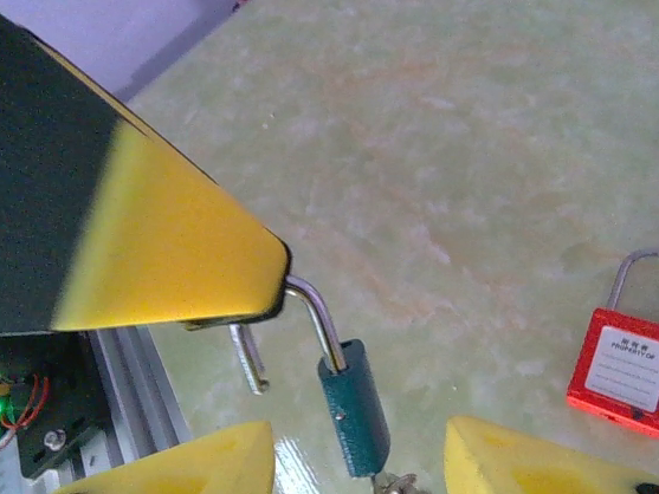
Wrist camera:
Where along the depth axis is the red padlock at (628, 372), counting from the camera?
A: 0.107 m
B: 0.060 m
C: 0.189 m
-> C
Does the spot at (567, 359) sit beyond the 0.5 m mark from the camera?
A: No
B: Yes
-> A
am i right that the spot at (361, 30) is further from camera than the teal padlock at (354, 420)
A: No
B: Yes
-> B
distance camera the spot at (218, 227)
A: 0.029 m
B: 0.146 m
C: 0.049 m
D: 0.085 m
-> D
Please tell me the depth of the spot at (241, 219) as seen from the camera.
A: 0.062 m
B: 0.088 m
-> B
